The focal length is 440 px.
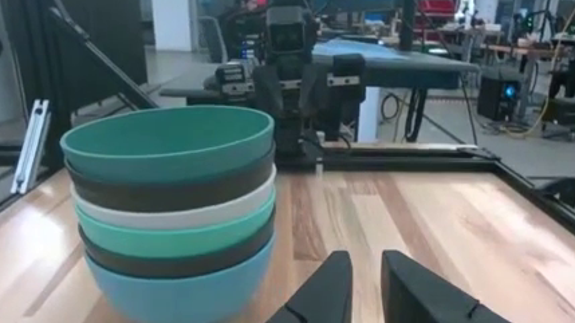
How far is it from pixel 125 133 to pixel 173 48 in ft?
15.958

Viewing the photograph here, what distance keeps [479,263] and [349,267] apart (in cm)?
42.6

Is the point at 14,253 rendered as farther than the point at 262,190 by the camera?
Yes

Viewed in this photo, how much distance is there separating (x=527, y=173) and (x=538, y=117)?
6.375 ft

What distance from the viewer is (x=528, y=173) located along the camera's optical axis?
11.315 ft

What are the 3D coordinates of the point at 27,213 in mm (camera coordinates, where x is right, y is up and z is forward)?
(-323, -66, 562)

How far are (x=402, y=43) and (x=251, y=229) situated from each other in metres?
1.142

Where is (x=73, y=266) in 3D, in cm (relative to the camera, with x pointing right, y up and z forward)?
(-21.5, -10.6, 44.8)

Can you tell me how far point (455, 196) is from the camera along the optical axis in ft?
2.092

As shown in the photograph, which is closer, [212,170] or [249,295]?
[212,170]

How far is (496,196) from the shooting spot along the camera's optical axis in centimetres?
64.0

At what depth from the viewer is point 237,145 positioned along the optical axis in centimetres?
28.2

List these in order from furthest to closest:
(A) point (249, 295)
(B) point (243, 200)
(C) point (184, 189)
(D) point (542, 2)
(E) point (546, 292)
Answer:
(D) point (542, 2), (E) point (546, 292), (A) point (249, 295), (B) point (243, 200), (C) point (184, 189)

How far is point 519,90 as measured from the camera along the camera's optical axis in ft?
16.136

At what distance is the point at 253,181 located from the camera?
0.304m

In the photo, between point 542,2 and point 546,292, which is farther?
point 542,2

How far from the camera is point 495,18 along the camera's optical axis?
482.8cm

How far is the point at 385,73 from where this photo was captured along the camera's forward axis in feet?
3.533

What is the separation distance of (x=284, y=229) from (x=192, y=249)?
25.0cm

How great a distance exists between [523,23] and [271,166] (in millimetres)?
5331

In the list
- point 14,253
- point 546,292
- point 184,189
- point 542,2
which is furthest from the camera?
point 542,2

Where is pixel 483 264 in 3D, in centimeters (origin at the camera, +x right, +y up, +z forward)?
(21.5, -11.3, 45.4)

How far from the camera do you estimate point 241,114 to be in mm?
381
